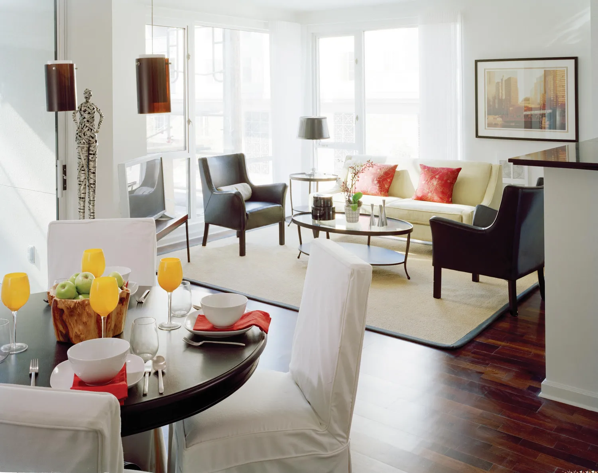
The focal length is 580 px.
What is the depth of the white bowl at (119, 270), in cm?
211.7
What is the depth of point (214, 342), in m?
1.789
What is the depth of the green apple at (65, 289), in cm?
174.3
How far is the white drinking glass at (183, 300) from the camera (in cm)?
203.9
